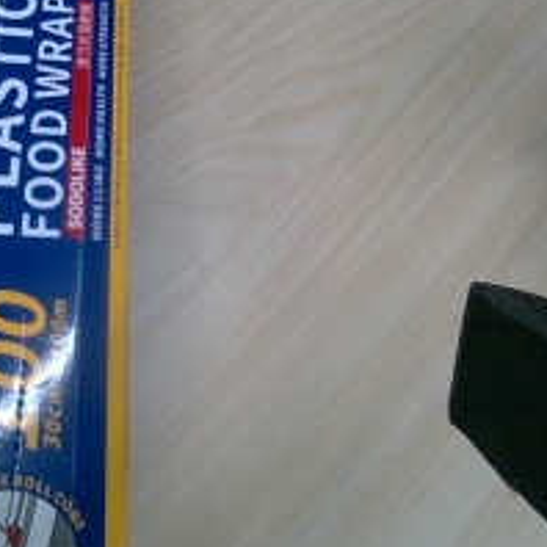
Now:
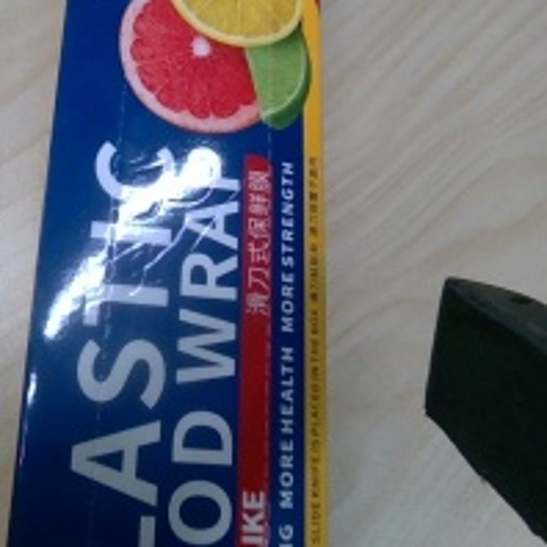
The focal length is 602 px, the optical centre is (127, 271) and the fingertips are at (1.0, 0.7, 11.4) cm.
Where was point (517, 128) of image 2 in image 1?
[315, 48]
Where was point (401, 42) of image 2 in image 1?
[227, 0]
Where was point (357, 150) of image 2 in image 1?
[197, 60]
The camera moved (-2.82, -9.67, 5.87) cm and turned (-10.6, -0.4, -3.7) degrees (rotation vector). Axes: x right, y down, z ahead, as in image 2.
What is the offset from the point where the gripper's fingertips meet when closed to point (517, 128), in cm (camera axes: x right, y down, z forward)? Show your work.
In image 1: (315, 48)
Lens distortion: small
Corrected for the turn = (315, 48) rotated by (10.6, 0.4, 3.7) degrees = (356, -76)
Parallax in y = -76 - 128 = -204 px
Pixels from centre = -76 - 271 = -347 px
Depth = (focal length * move down - pixels from centre * move ahead) / parallax = (602 * (-9.67) - (-347) * 5.87) / (-204) = (-5821.34 - (-2036.89)) / (-204) = -3784.45 / (-204) = 18.6 cm
Right of the camera = (x - centre x) * depth / focal length = (517 - 127) * 18.6 / 602 = 12.0 cm
Down from the camera = (y - centre y) * depth / focal length = (128 - 271) * 18.6 / 602 = -4.4 cm
Offset = (right, down, depth) - fingertips = (12.0, -4.4, 18.6) - (1.0, 0.7, 11.4) = (11.0, -5.1, 7.2) cm
Between the fingers? no
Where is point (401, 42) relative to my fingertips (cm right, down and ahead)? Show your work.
In image 1: (227, 0)
Lens distortion: small
Corrected for the turn = (227, 0) rotated by (10.6, 0.4, 3.7) degrees = (266, -140)
Parallax in y = -140 - 42 = -182 px
Pixels from centre = -140 - 271 = -411 px
Depth = (focal length * move down - pixels from centre * move ahead) / parallax = (602 * (-9.67) - (-411) * 5.87) / (-182) = (-5821.34 - (-2412.57)) / (-182) = -3408.77 / (-182) = 18.7 cm
Right of the camera = (x - centre x) * depth / focal length = (401 - 127) * 18.7 / 602 = 8.5 cm
Down from the camera = (y - centre y) * depth / focal length = (42 - 271) * 18.7 / 602 = -7.1 cm
Offset = (right, down, depth) - fingertips = (8.5, -7.1, 18.7) - (1.0, 0.7, 11.4) = (7.5, -7.8, 7.3) cm
Between the fingers? no
